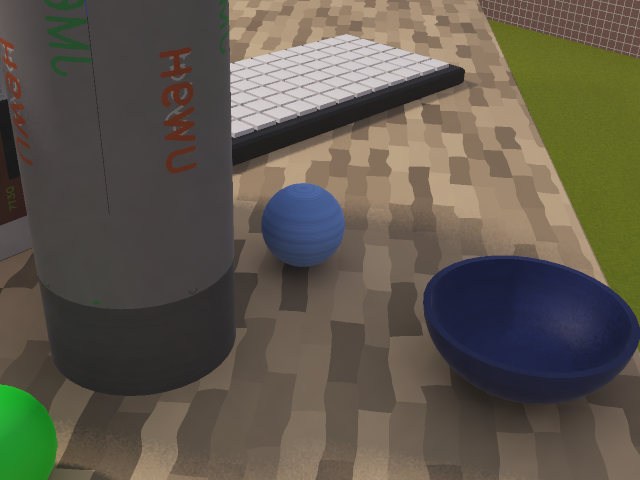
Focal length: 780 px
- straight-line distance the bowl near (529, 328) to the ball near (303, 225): 109 mm
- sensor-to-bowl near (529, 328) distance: 335 mm
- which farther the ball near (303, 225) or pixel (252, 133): pixel (252, 133)
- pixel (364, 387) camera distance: 305 mm
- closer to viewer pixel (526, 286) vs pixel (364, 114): pixel (526, 286)
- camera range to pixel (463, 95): 611 mm
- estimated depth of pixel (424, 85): 595 mm
